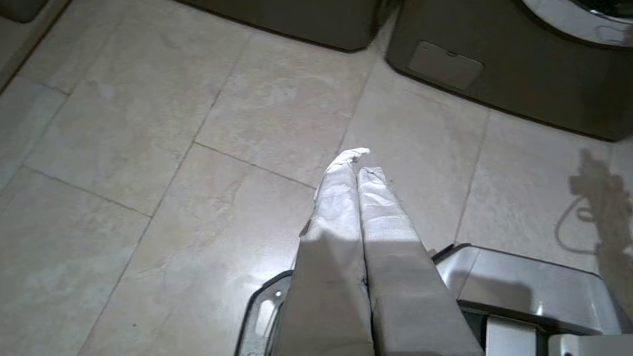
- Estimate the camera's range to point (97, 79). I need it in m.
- 0.994 metres
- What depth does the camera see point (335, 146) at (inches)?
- 37.9 inches
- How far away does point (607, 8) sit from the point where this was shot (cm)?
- 68.2 centimetres
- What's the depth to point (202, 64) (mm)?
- 1023 millimetres
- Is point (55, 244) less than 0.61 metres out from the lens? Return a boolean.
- false
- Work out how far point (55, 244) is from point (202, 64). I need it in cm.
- 55.4 centimetres
